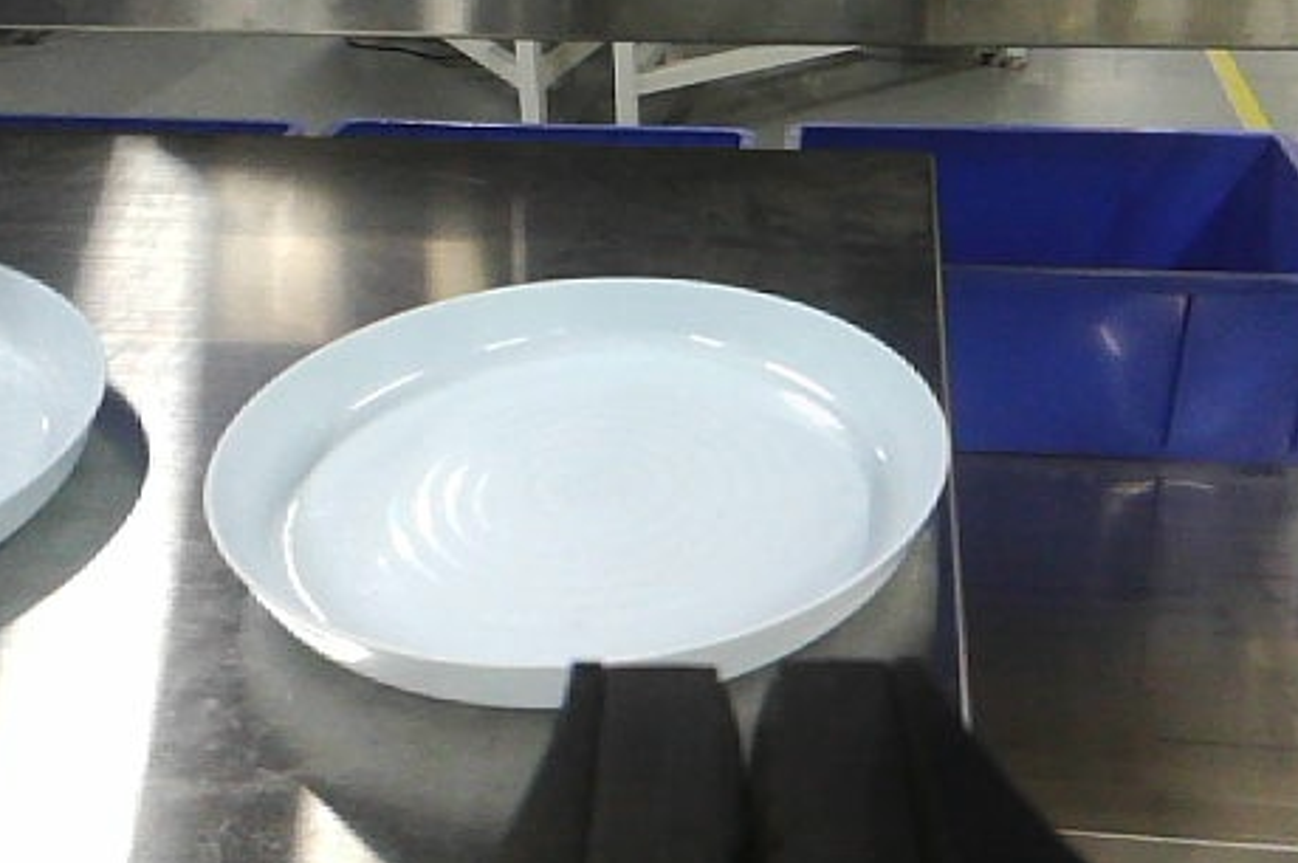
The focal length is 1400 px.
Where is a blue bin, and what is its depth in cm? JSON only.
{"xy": [1163, 294], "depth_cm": 102.5}
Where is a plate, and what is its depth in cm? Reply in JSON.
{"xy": [503, 486], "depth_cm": 36.8}
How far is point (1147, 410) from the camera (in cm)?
104.2
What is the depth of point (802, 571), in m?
0.333
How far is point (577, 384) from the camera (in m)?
0.413
